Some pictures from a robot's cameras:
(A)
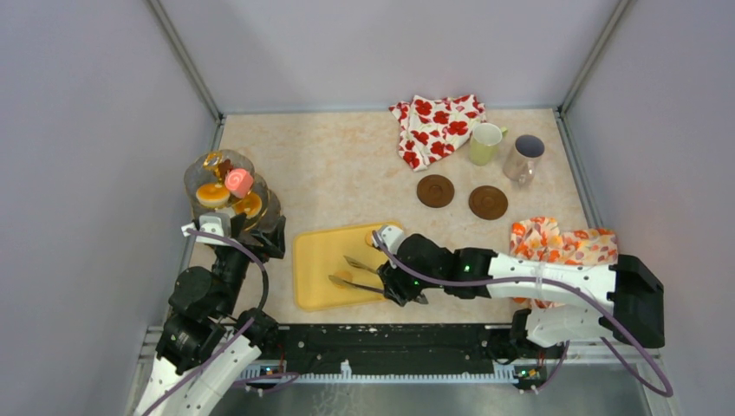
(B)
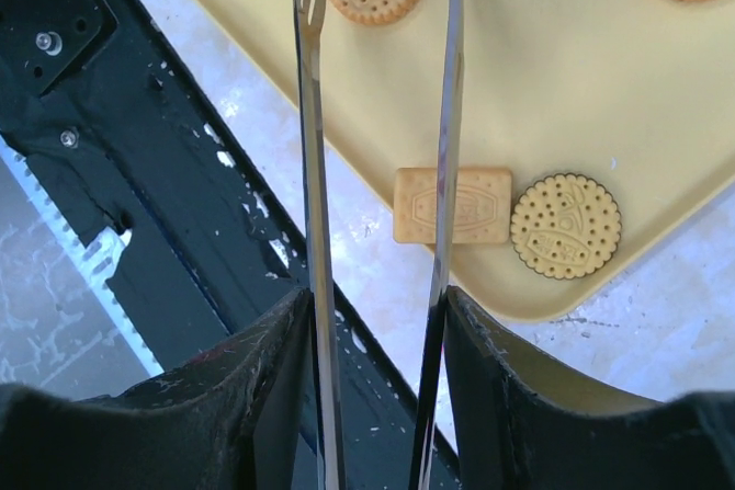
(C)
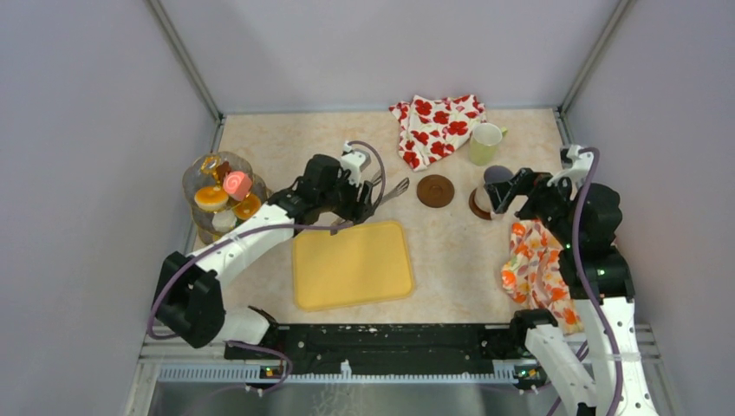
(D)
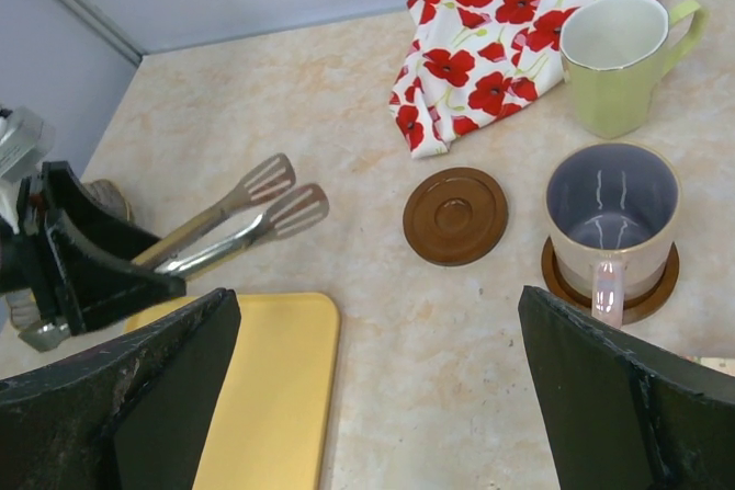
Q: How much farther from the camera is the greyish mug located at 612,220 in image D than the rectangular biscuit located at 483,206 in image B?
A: 19.2 cm.
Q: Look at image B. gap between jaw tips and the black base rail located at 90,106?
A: 23.2 cm.
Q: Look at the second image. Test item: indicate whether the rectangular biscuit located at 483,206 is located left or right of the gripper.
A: Right.
